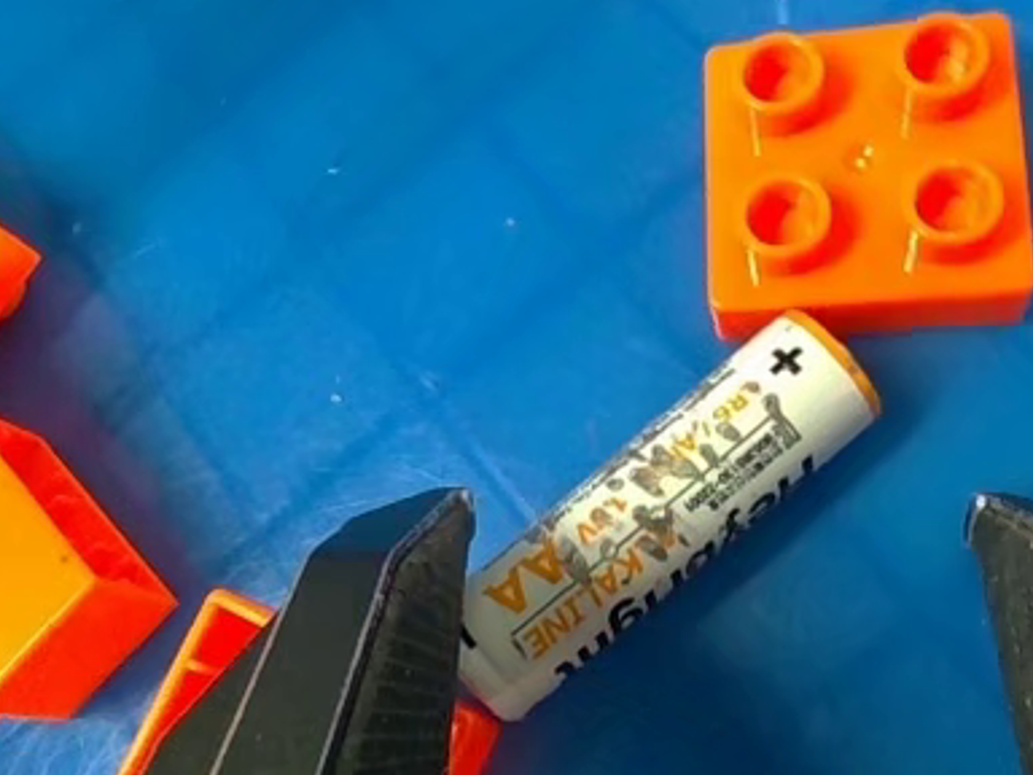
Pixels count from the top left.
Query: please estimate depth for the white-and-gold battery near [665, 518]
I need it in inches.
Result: Approx. 4 inches.
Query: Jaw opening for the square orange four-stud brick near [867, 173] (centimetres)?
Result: Approx. 3 centimetres.
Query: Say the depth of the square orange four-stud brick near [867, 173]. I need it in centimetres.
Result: Approx. 11 centimetres.
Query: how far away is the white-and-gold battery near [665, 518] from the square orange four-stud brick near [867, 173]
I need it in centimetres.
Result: Approx. 4 centimetres.
